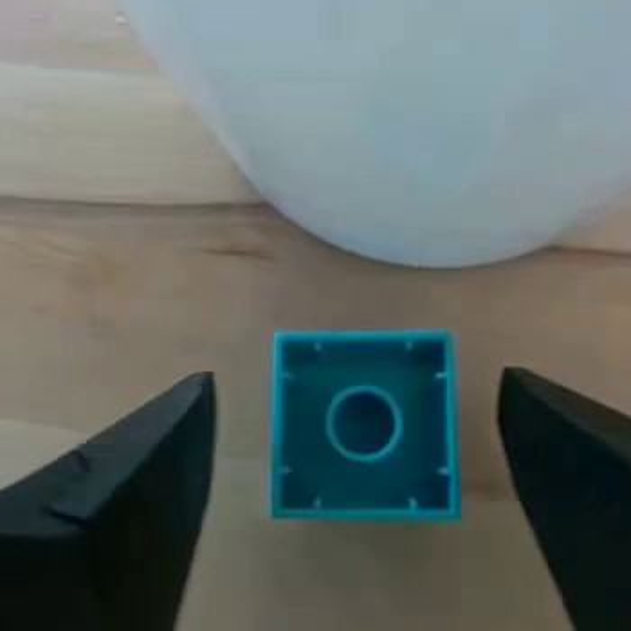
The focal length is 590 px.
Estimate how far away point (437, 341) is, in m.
0.103
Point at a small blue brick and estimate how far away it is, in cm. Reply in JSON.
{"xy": [363, 381], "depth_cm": 10.5}
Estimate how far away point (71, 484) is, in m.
0.066
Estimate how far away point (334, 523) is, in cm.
11.9
